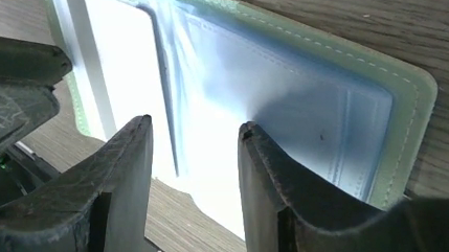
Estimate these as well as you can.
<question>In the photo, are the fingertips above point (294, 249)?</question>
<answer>Yes.</answer>
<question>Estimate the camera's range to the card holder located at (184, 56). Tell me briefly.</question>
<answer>About 0.156 m from the camera.</answer>
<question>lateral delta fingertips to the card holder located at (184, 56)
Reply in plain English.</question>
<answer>0.003 m to the left to line up with the card holder located at (184, 56).</answer>
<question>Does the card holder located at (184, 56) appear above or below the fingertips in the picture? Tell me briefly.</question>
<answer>In the picture, the card holder located at (184, 56) is above the fingertips.</answer>
